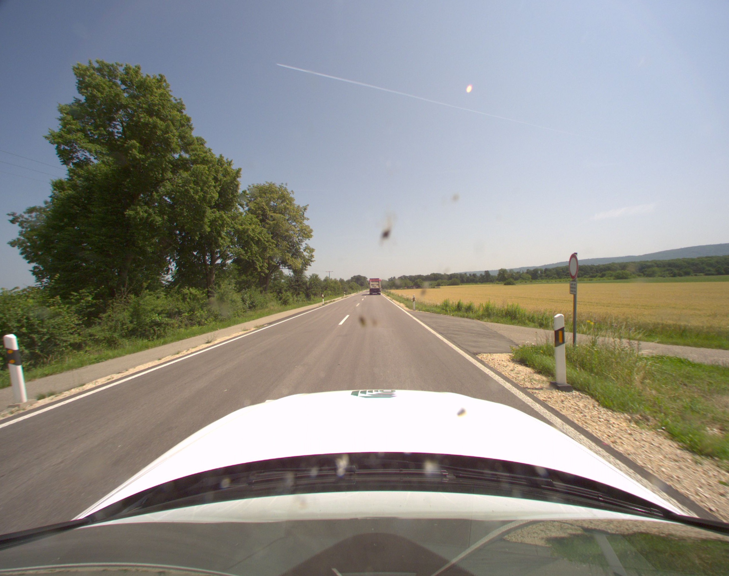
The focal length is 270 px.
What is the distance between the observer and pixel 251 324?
15762 millimetres

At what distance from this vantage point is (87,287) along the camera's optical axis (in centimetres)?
1514

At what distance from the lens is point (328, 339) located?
8126mm

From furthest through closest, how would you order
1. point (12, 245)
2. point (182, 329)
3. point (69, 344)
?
1. point (12, 245)
2. point (182, 329)
3. point (69, 344)

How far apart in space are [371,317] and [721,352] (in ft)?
40.9

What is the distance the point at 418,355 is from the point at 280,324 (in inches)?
349

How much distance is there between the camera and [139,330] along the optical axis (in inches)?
434

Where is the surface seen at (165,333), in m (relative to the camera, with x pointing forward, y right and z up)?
(12.05, -9.02, -2.08)

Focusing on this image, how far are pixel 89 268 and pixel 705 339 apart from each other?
87.8 feet

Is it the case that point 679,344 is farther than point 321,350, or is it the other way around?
point 679,344

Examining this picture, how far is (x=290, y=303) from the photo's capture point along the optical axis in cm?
3123

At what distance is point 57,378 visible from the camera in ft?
21.2

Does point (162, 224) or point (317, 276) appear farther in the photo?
point (317, 276)

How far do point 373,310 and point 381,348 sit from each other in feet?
36.8

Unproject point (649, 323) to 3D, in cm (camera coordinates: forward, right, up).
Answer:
(1259, 1291, -169)

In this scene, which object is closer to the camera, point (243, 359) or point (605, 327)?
point (243, 359)

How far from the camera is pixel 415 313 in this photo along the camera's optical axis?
50.9 ft

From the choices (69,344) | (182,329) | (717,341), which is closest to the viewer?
(69,344)

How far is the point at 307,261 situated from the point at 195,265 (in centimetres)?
1539

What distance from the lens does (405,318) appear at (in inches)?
525

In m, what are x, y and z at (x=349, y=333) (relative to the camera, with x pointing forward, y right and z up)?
(9.21, -0.68, -1.57)

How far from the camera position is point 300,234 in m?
35.3

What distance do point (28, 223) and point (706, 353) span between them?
4837 cm
